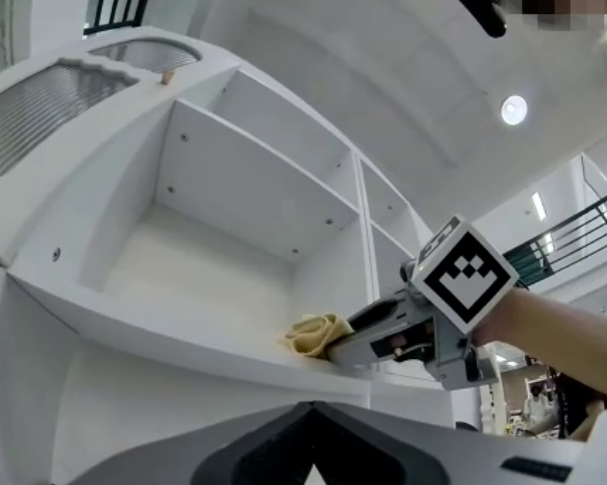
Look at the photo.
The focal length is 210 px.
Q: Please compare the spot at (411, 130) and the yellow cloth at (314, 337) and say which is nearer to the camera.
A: The yellow cloth at (314, 337)
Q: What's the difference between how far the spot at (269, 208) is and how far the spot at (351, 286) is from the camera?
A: ~93 mm
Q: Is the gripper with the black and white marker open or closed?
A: It is closed on something.
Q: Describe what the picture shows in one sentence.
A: A gripper with a black and white square marker holds a yellow cloth at a shelf of an empty white cabinet, with an arm reaching in from the right.
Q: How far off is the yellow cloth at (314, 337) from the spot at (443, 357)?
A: ~128 mm
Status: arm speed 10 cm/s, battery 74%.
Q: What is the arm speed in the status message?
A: 10 cm/s
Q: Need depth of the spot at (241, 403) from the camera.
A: ~322 mm
